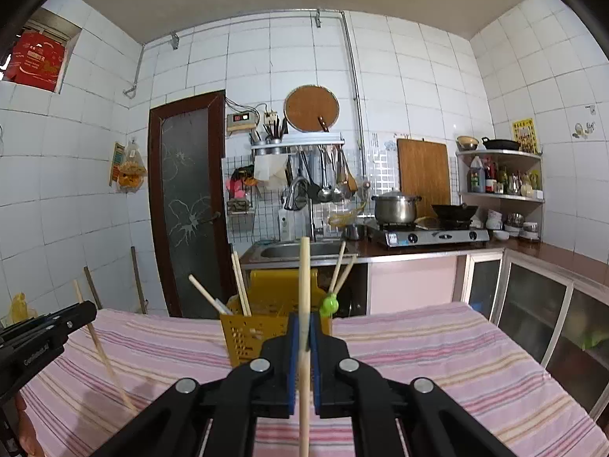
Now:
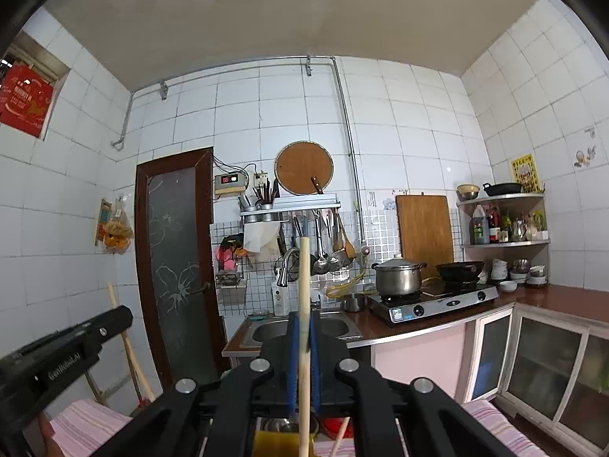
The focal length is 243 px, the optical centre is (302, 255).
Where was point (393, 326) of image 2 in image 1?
[389, 249]
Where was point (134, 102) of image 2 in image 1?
[146, 53]
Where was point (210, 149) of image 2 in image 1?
[222, 91]
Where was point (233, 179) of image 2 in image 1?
[244, 117]
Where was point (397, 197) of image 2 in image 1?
[398, 140]
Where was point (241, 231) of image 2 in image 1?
[251, 163]
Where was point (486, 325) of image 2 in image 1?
[476, 264]
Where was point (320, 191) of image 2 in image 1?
[326, 129]
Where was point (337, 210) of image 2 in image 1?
[341, 146]
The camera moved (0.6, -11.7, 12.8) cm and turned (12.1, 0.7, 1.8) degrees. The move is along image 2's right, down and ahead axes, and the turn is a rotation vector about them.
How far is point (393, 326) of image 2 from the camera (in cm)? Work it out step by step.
In image 1: (389, 249)
Lens distortion: too large to triangulate
Estimated depth ~ 100.7 cm
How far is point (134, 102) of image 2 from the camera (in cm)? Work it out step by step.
In image 1: (146, 53)
Lens distortion: too large to triangulate
Estimated depth ~ 142.0 cm
